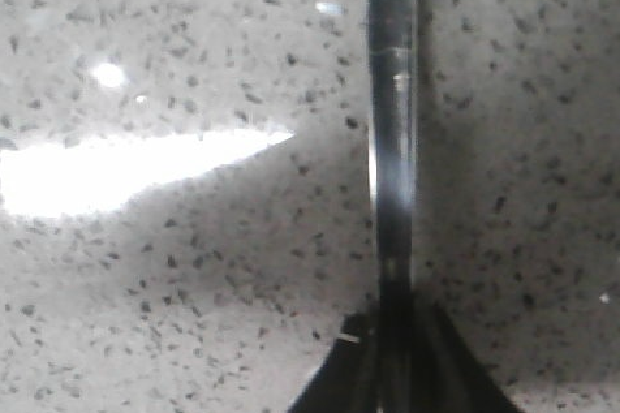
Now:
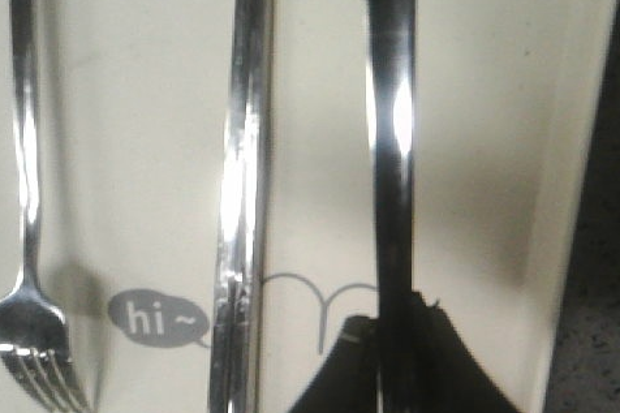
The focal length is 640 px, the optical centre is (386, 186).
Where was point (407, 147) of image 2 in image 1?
moved
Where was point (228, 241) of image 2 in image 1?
out of view
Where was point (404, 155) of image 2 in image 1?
moved
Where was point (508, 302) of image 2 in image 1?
out of view
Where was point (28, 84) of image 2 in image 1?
out of view
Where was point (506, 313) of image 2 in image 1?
out of view
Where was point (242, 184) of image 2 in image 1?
out of view
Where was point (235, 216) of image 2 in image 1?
out of view
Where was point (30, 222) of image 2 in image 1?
out of view
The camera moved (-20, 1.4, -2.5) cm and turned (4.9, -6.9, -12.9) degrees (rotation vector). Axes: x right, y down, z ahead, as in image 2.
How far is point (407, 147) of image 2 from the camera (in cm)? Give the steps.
Same point in image 1: it moved, so can't triangulate
Estimated depth ≈ 8.8 cm
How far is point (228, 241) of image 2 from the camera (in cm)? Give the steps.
Same point in image 1: out of view, so can't triangulate
Estimated depth ≈ 18.5 cm
